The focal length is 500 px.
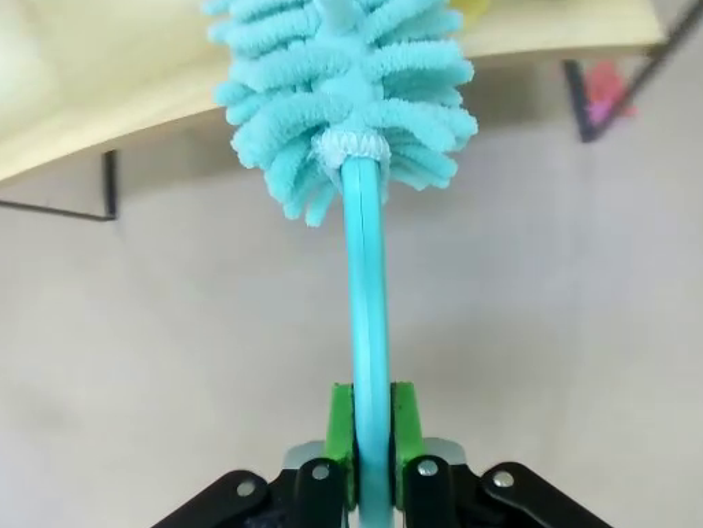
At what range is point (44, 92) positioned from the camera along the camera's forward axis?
0.237m

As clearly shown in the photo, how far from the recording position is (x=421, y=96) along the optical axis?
5.38 inches

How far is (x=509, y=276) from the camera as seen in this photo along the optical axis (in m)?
0.337

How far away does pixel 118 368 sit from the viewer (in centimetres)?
40.6

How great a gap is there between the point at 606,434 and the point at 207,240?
345mm

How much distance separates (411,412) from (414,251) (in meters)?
0.235

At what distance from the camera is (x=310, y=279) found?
0.369m

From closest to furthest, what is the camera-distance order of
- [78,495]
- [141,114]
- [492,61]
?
[492,61]
[141,114]
[78,495]

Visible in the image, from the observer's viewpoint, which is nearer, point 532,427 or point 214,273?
point 532,427

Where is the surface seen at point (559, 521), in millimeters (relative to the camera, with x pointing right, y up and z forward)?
(42, -51, 83)

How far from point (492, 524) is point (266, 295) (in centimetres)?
30.0

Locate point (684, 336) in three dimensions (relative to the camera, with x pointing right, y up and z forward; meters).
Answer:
(0.248, -0.054, 0.308)

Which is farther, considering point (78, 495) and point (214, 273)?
point (78, 495)

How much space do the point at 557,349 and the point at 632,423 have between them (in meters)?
0.087

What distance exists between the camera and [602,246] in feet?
1.060

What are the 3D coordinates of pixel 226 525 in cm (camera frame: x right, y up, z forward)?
(-2.5, -5.3, 8.9)

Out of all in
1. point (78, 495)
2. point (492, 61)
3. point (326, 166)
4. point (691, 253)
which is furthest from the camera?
point (78, 495)

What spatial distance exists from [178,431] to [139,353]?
0.251ft

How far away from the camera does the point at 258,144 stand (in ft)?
0.443

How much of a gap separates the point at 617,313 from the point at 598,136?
5.03 inches

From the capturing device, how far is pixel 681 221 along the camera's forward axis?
30.9cm

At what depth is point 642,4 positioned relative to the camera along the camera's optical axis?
16.9 centimetres

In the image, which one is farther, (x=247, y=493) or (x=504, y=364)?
(x=504, y=364)
